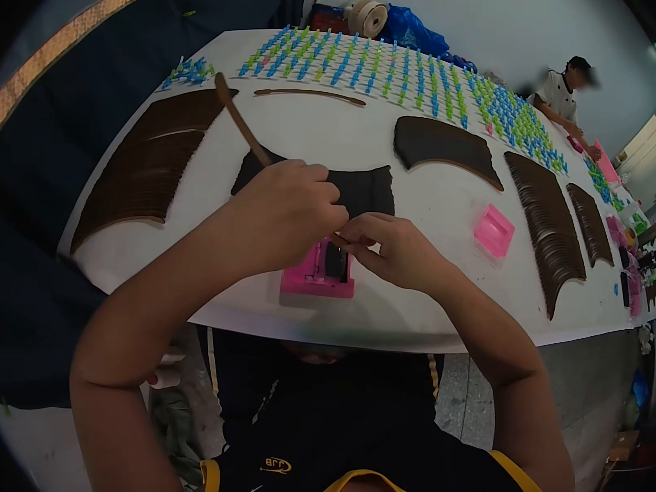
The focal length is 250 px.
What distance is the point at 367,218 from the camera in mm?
300

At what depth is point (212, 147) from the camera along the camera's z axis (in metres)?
0.482

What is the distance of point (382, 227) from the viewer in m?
0.285

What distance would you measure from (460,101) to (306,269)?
0.775m

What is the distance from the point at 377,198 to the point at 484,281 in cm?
27.5

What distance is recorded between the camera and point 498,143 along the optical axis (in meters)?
0.610

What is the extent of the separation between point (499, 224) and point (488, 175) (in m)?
0.151

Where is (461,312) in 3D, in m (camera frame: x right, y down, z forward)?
(0.172, 0.086, 0.284)

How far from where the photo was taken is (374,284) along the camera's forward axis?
0.411m

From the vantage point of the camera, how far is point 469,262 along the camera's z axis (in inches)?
17.43

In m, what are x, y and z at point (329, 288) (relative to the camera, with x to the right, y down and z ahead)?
(0.002, 0.063, 0.368)

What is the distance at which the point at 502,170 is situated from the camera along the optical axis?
1.825 feet

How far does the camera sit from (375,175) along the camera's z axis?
1.618 feet

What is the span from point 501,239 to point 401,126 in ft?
1.201

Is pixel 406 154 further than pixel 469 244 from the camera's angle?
Yes

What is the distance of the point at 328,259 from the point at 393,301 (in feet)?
0.432

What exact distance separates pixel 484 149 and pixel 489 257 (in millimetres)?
346

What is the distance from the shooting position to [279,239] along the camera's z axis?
19.4 centimetres

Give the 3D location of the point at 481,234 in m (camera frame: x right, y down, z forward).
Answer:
(0.328, -0.025, 0.466)
